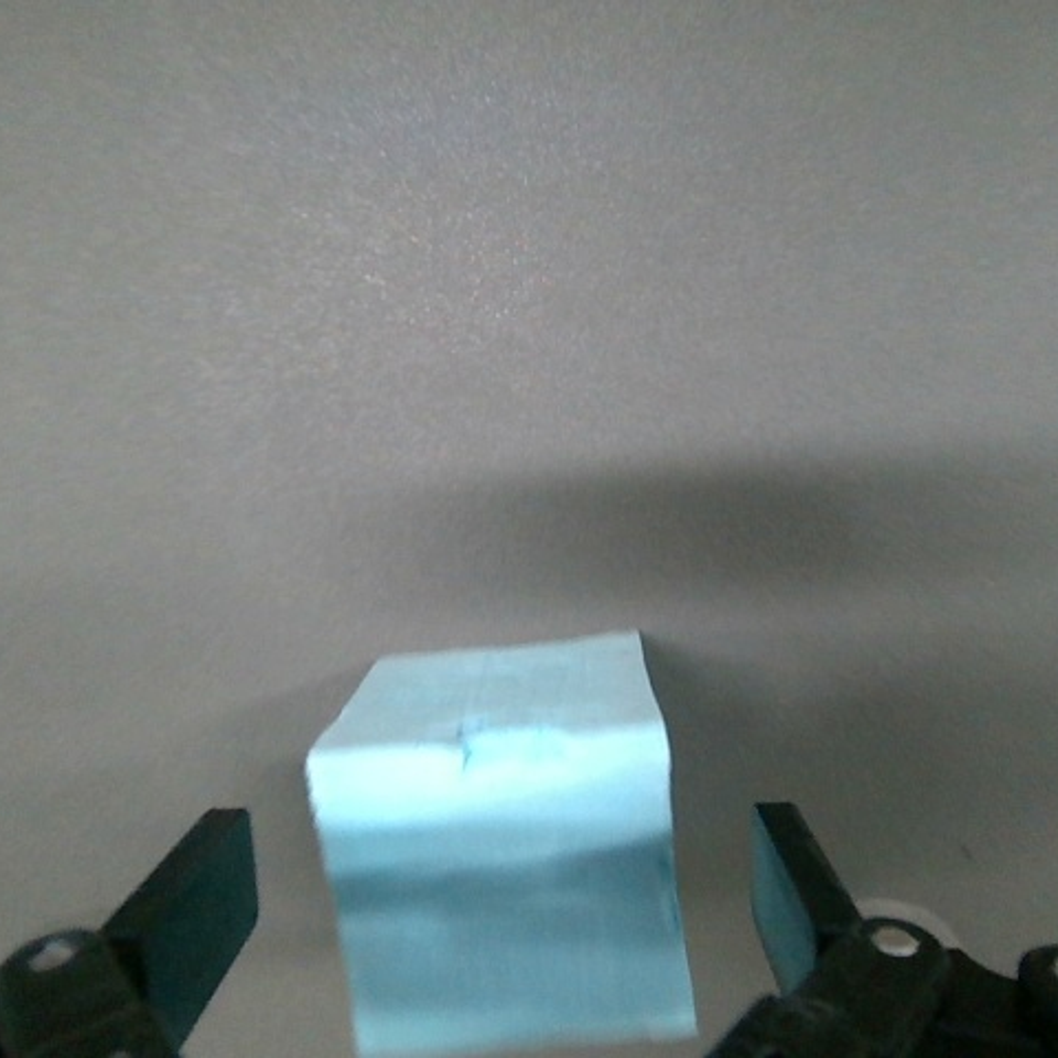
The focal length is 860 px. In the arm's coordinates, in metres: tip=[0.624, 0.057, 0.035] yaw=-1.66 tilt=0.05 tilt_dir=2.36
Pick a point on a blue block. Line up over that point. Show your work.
Blue block: at (492, 783)
Going straight down, the gripper lands at: (506, 861)
Offset right in the image ≈ 0.001 m
Offset up in the image ≈ 0.025 m
Image right, in the arm's axes = (cos(yaw), sin(yaw)) = (cos(-1.66), sin(-1.66)) = (-0.089, -0.996)
Image up, in the arm's axes = (-sin(yaw), cos(yaw)) = (0.996, -0.089)
Move = offset right × image right + offset up × image up = 0.001 × (-0.089, -0.996) + 0.025 × (0.996, -0.089) = (0.025, -0.003) m
Target = tip + move = (0.624, 0.057) + (0.025, -0.003) = (0.649, 0.054) m
Distance to move = √(0.025² + (-0.003)²) = 0.025 m
Already lined up (within 0.02 m)? 0.025 ≥ 0.02, so no
